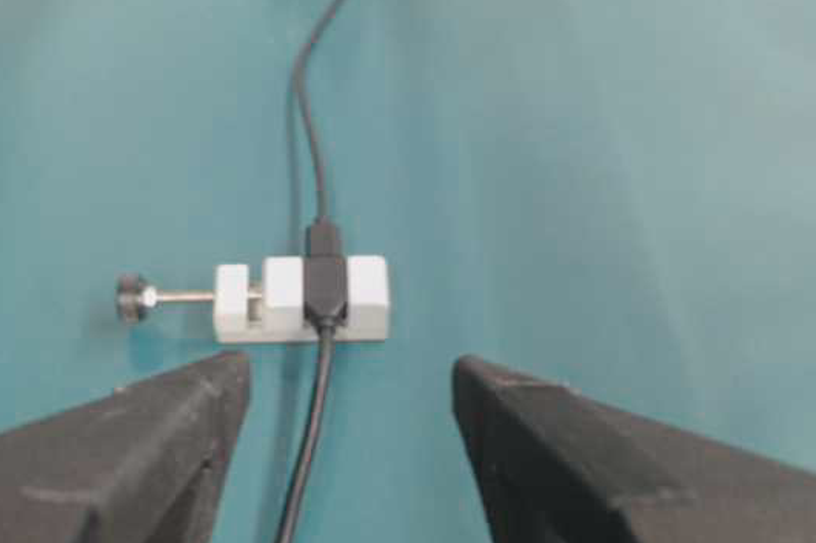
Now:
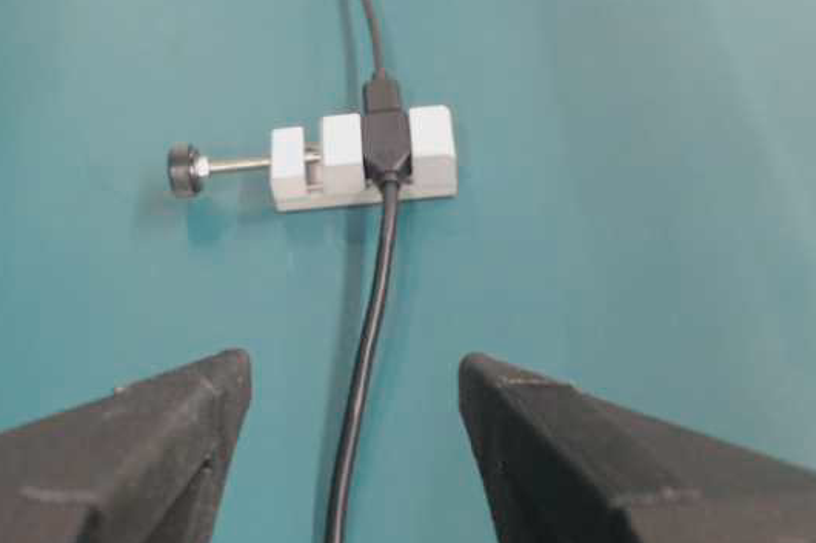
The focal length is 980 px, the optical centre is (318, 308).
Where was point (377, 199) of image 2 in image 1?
[314, 338]
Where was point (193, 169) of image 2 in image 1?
[140, 299]
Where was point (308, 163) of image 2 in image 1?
[250, 300]
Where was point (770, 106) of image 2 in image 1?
[675, 277]
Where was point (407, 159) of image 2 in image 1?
[344, 305]
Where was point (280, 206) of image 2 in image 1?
[221, 339]
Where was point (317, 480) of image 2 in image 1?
out of view
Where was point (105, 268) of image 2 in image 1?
[47, 388]
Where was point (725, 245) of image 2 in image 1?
[631, 405]
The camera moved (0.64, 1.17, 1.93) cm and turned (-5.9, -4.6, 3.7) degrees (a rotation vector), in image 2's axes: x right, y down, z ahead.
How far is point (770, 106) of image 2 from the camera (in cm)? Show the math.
Same point in image 1: (675, 277)
Lens distortion: small
With the camera's turn undone = (675, 277) rotated by (5.9, 4.6, -3.7) degrees = (765, 146)
Parallax in y = 146 − 106 = 40 px
Pixels from centre = 146 − 308 = -162 px
Depth = (focal length × move down − pixels from centre × move ahead) / parallax = (980 × 1.17 − (-162) × 1.93) / 40 = (1146.6 − (-312.66)) / 40 = 1459.26 / 40 = 36.5 cm
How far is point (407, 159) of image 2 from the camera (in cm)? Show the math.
Same point in image 1: (344, 305)
Lens distortion: small
With the camera's turn undone = (344, 305) rotated by (5.9, 4.6, -3.7) degrees = (420, 199)
Parallax in y = 199 − 159 = 40 px
Pixels from centre = 199 − 308 = -109 px
Depth = (focal length × move down − pixels from centre × move ahead) / parallax = (980 × 1.17 − (-109) × 1.93) / 40 = (1146.6 − (-210.37)) / 40 = 1356.97 / 40 = 33.9 cm
